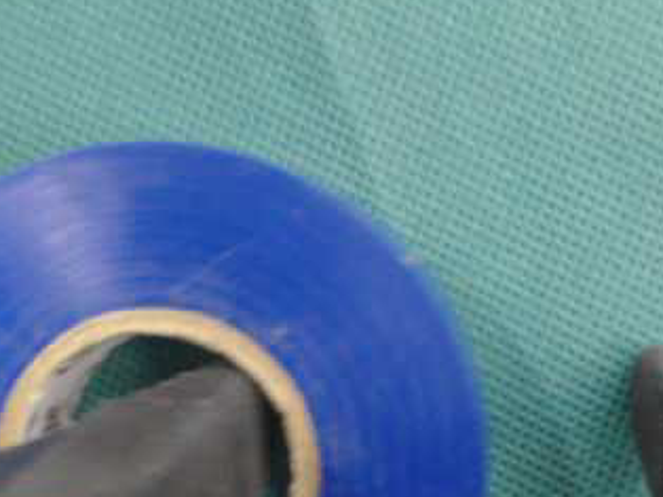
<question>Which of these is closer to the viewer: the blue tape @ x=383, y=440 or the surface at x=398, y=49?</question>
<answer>The blue tape @ x=383, y=440.</answer>
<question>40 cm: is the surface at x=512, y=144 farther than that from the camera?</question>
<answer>No.</answer>
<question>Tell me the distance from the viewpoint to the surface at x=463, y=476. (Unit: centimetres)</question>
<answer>14.1 cm.</answer>
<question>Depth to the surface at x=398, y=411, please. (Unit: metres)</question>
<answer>0.141 m.</answer>
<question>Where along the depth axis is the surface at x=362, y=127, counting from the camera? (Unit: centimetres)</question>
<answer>16.3 cm.</answer>
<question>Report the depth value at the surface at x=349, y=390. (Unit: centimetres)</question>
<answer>14.2 cm.</answer>
